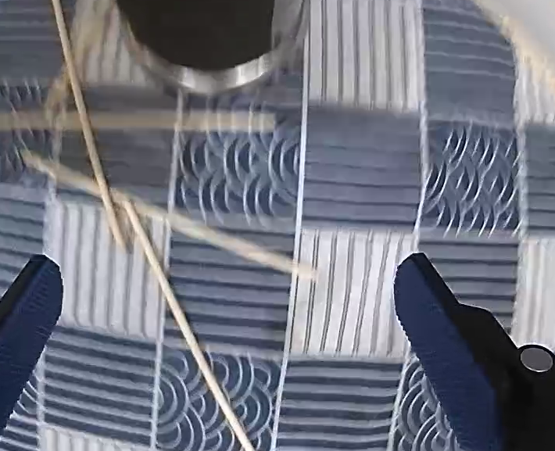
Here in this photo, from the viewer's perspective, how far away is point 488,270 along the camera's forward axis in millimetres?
279

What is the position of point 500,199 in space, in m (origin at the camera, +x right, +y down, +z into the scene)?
(0.140, -0.011, 0.280)

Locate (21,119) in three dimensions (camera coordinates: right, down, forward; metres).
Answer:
(-0.158, -0.061, 0.263)

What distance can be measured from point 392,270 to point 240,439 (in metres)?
0.133

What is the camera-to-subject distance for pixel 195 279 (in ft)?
0.883

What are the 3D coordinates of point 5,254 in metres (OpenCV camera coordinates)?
(-0.163, 0.024, 0.261)

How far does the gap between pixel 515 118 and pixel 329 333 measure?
178mm

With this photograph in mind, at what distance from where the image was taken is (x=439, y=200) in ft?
0.912

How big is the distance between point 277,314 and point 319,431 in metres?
0.079

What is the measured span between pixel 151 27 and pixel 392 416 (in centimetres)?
25.5

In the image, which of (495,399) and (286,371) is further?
(286,371)

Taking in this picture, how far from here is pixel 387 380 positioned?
0.275 m

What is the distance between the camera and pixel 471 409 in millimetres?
84

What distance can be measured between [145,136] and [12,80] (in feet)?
0.325

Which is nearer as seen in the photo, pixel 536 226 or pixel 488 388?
pixel 488 388

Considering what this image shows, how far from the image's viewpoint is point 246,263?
27.1 cm

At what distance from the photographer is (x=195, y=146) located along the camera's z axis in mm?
270

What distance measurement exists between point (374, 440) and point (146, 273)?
0.171 metres

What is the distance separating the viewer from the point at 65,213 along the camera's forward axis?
26.5cm

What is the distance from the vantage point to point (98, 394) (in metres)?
0.264
